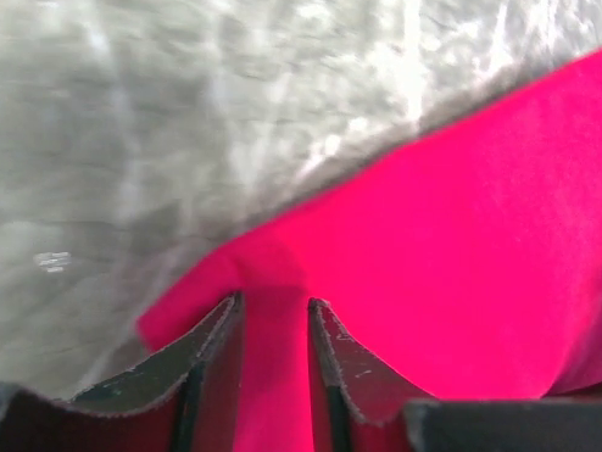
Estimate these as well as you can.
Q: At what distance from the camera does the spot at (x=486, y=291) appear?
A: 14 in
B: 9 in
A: B
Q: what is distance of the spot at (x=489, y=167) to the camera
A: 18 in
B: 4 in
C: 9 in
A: C
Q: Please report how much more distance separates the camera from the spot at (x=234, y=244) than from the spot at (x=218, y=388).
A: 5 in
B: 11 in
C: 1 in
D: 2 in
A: D
